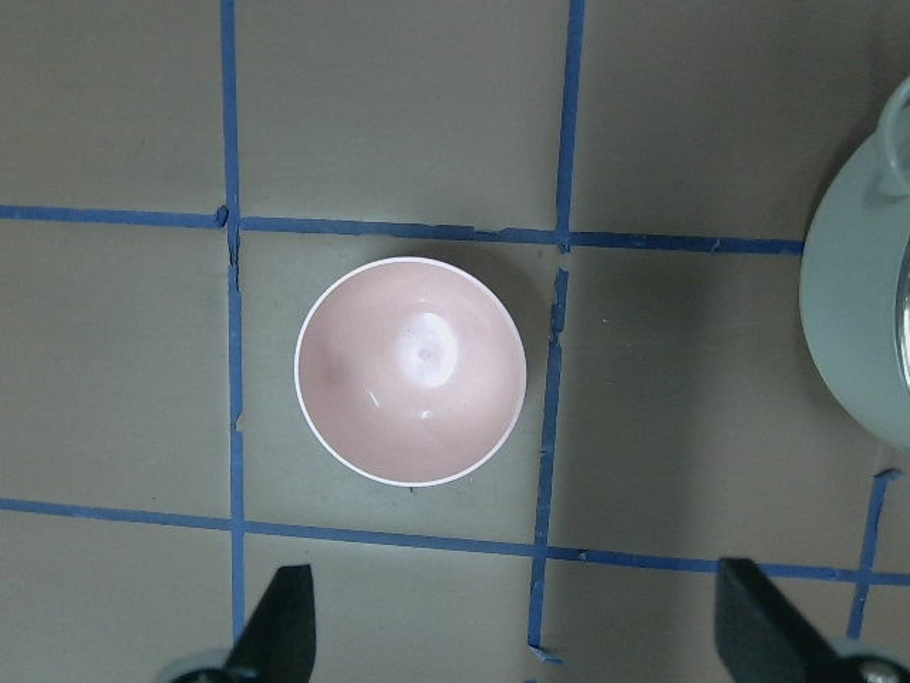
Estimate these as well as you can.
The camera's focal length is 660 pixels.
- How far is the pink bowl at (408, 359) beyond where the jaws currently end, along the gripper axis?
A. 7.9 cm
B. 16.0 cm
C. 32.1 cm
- C. 32.1 cm
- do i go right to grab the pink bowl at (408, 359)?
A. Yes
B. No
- B. No
